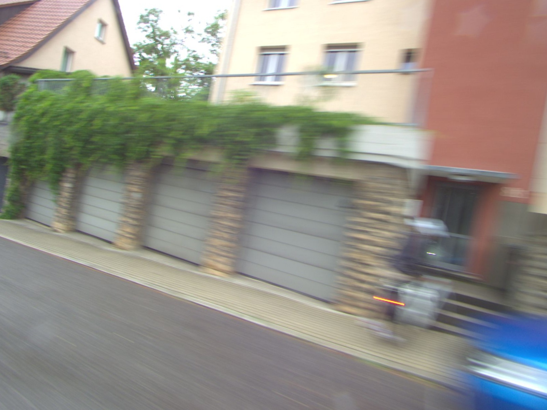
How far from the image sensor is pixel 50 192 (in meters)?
9.67

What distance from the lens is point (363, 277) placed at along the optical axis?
5.56m

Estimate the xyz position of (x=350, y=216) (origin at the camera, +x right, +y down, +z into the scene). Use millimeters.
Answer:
(1367, 195, 6121)

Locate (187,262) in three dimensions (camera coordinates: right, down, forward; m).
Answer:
(-2.01, 1.29, 7.68)

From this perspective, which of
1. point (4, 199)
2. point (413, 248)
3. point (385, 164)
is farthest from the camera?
point (4, 199)

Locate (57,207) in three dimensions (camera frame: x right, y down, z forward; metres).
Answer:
(-6.47, 0.07, 9.71)

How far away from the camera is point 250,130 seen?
6.45 meters

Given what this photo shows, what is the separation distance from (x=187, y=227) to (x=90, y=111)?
4.15 metres

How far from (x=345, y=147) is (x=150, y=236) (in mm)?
5316

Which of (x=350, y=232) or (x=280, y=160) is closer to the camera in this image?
(x=350, y=232)

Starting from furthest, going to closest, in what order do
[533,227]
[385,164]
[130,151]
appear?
1. [533,227]
2. [130,151]
3. [385,164]

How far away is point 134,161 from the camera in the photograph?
831cm

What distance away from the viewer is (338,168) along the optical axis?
19.3 feet

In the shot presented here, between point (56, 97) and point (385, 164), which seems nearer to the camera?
point (385, 164)

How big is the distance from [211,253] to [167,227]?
1.77 metres

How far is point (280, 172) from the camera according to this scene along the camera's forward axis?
678 cm

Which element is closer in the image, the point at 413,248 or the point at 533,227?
the point at 413,248

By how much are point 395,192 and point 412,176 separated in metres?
0.80

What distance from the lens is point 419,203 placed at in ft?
29.5

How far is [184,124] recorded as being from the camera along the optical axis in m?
7.29

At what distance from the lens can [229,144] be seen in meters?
6.63

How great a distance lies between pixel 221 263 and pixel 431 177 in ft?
19.1

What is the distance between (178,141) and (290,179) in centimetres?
266
